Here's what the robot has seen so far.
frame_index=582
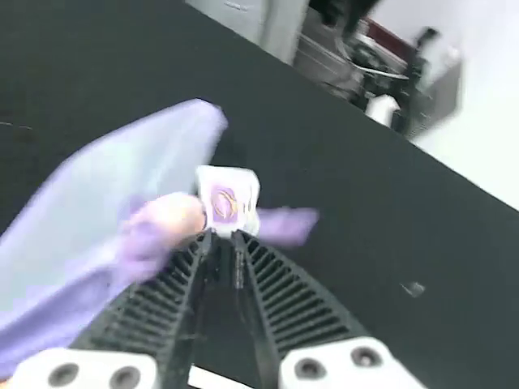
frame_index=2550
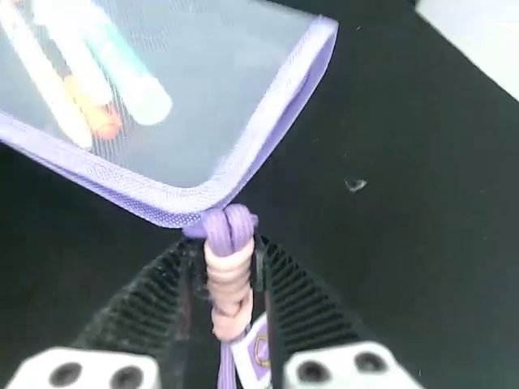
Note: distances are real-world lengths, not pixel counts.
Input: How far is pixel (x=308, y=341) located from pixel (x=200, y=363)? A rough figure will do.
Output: approx. 23 cm
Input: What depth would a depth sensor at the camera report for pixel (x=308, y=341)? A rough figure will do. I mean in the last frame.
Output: approx. 9 cm
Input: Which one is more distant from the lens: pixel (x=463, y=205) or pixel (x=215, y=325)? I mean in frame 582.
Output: pixel (x=463, y=205)
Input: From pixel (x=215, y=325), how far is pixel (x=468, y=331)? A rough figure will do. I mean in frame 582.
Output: approx. 25 cm
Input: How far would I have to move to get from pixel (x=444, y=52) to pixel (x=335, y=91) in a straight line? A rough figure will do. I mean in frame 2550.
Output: approx. 13 cm
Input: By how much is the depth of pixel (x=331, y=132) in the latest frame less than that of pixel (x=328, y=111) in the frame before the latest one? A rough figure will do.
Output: 9 cm
